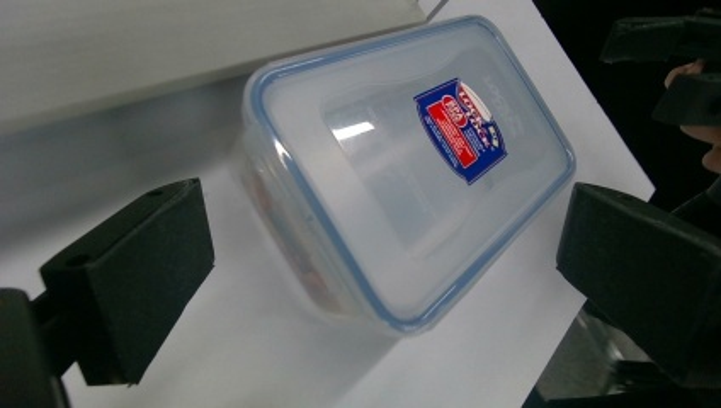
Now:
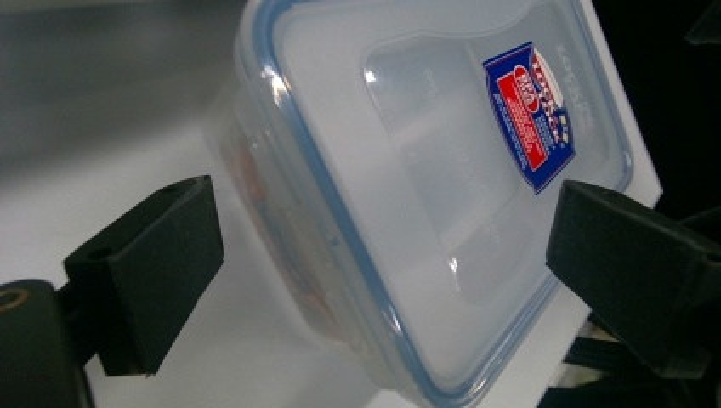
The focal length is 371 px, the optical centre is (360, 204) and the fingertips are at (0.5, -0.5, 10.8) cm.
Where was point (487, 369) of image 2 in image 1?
[436, 307]
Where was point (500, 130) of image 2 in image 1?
[432, 142]
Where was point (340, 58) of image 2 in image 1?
[308, 109]
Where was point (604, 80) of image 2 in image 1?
[536, 97]
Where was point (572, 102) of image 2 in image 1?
[501, 117]
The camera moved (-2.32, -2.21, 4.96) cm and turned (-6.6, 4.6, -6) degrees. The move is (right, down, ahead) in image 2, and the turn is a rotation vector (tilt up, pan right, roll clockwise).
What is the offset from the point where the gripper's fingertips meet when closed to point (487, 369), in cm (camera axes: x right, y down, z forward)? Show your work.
Match in image 1: (436, 307)
Lens distortion: small
Corrected for the turn = (436, 307) rotated by (6.6, -4.6, 6) degrees = (395, 267)
Disparity in y = 267 - 369 = -102 px
Pixels from centre = 267 - 204 = 63 px
Depth = (focal length × move down - pixels from centre × move ahead) / disparity = (371 × (-2.21) - 63 × 4.96) / (-102) = (-819.91 - 312.48) / (-102) = -1132.39 / (-102) = 11.1 cm
Right of the camera = (x - centre x) × depth / focal length = (487 - 360) × 11.1 / 371 = 3.8 cm
Down from the camera = (y - centre y) × depth / focal length = (369 - 204) × 11.1 / 371 = 4.9 cm
Offset = (right, down, depth) - fingertips = (3.8, 4.9, 11.1) - (0.5, -0.5, 10.8) = (3.3, 5.4, 0.3) cm
Between the fingers? no
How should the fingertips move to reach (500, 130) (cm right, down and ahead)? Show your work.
Match in image 1: (432, 142)
Lens distortion: small
Corrected for the turn = (432, 142) rotated by (6.6, -4.6, 6) degrees = (411, 105)
Disparity in x = 411 - 500 = -89 px
Pixels from centre = 411 - 360 = 51 px
Depth = (focal length × move right - pixels from centre × move ahead) / disparity = (371 × (-2.32) - 51 × 4.96) / (-89) = (-860.72 - 252.96) / (-89) = -1113.68 / (-89) = 12.5 cm
Right of the camera = (x - centre x) × depth / focal length = (500 - 360) × 12.5 / 371 = 4.7 cm
Down from the camera = (y - centre y) × depth / focal length = (130 - 204) × 12.5 / 371 = -2.5 cm
Offset = (right, down, depth) - fingertips = (4.7, -2.5, 12.5) - (0.5, -0.5, 10.8) = (4.2, -2.0, 1.7) cm
Between the fingers? no
